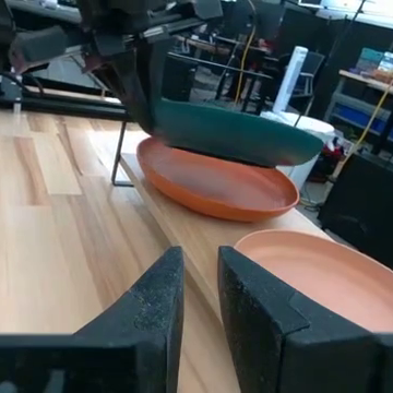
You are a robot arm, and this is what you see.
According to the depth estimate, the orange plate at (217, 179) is 0.443 meters from the camera.
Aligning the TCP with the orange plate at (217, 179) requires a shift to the right.
